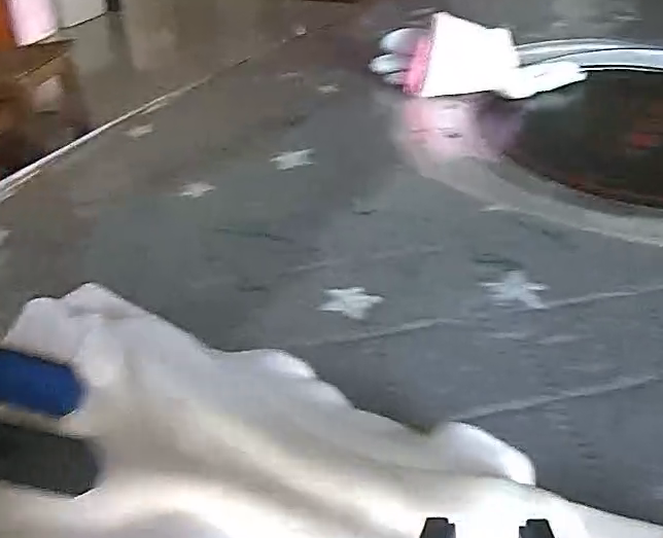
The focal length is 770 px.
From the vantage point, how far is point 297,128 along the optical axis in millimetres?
489

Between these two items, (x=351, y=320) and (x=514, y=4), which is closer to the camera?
(x=351, y=320)

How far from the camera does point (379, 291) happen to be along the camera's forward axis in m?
0.327

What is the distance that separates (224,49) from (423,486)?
10.046 ft

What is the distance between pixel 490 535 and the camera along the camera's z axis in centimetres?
16.4

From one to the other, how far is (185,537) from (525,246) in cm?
22.0

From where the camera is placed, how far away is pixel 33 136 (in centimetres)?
198.7

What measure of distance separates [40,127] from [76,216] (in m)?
1.744

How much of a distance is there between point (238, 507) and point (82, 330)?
0.116m

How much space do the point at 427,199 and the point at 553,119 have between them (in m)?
0.132

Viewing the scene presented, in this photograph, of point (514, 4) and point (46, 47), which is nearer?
point (514, 4)

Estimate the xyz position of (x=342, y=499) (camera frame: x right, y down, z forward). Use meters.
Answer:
(0.002, 0.055, 0.178)

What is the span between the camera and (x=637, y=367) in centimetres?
26.5

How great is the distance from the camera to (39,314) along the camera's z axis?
287mm

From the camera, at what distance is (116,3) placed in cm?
395.7

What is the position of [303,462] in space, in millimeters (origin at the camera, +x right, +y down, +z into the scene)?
(-8, 48, 187)

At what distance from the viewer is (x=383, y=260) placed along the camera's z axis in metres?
0.346

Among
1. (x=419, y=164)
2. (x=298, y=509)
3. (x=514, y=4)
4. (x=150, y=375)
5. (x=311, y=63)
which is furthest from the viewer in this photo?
(x=514, y=4)

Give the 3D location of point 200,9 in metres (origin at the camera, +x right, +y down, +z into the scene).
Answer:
(-0.702, -1.313, 3.713)

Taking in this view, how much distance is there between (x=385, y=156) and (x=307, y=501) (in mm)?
285

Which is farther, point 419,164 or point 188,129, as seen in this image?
point 188,129

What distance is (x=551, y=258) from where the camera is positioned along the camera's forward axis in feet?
1.088

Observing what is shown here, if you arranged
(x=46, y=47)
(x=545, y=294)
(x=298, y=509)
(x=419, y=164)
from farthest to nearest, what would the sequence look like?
(x=46, y=47) → (x=419, y=164) → (x=545, y=294) → (x=298, y=509)
